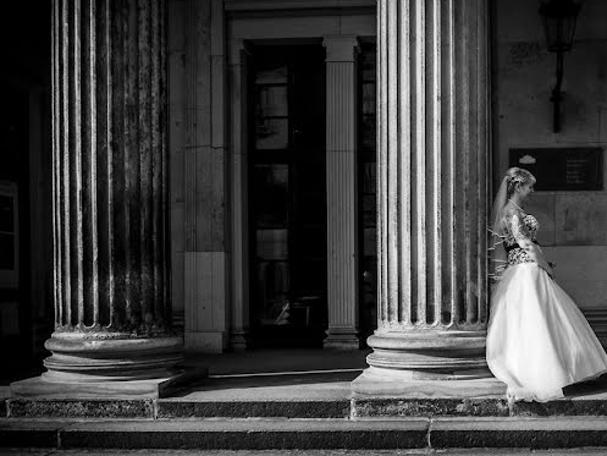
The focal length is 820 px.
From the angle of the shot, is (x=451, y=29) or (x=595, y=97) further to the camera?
(x=595, y=97)

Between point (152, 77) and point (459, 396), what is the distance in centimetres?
396

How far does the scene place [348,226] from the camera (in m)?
10.8

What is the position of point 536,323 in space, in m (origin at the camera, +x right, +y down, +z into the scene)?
(1.99, 0.82, 6.88)

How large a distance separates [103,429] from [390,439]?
2272 mm

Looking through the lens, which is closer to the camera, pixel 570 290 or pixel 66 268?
pixel 66 268

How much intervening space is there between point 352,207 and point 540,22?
3440 mm

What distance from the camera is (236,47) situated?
11.1 m

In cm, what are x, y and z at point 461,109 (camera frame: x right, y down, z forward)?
(136, -102, 698)

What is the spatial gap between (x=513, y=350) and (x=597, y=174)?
424 centimetres

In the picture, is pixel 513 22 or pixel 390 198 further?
pixel 513 22

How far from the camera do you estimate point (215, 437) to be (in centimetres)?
651

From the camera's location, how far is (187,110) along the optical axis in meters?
11.2

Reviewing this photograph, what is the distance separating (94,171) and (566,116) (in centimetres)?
600

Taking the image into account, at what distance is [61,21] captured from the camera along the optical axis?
7.54 m

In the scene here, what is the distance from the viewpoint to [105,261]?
7.44 metres

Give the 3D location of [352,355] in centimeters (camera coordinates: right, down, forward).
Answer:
(60, 155, 1000)

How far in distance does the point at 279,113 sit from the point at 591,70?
4219mm

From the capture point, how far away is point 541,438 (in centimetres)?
605

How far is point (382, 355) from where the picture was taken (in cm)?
701

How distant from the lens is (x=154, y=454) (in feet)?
21.3
